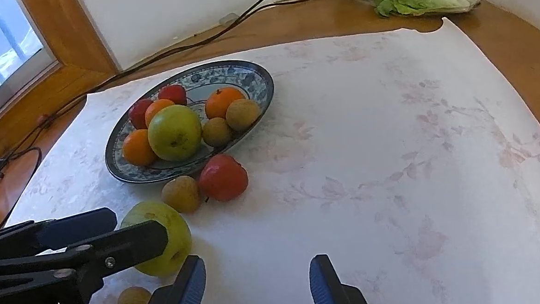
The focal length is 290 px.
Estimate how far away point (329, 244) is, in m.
0.158
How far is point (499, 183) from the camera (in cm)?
13.8
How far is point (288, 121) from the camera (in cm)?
23.3
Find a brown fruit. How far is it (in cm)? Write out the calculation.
Position in the image: (216, 131)
Opposite edges: (209, 119), (222, 146)
Size in the image = √((222 - 209)² + (146 - 119)²) = 30 px
Actual size ≈ 2.4 cm
Depth = focal length · actual size / size in the image = 290 · 2.4 / 30 = 23.2 cm
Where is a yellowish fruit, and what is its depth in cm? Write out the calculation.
Position in the image: (241, 115)
Opposite edges: (229, 127), (253, 100)
Size in the image = √((253 - 229)² + (127 - 100)²) = 36 px
Actual size ≈ 2.6 cm
Depth = focal length · actual size / size in the image = 290 · 2.6 / 36 = 20.9 cm
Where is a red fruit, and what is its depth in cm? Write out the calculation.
Position in the image: (223, 180)
Opposite edges: (206, 196), (239, 163)
Size in the image = √((239 - 206)² + (196 - 163)²) = 47 px
Actual size ≈ 3.0 cm
Depth = focal length · actual size / size in the image = 290 · 3.0 / 47 = 18.5 cm
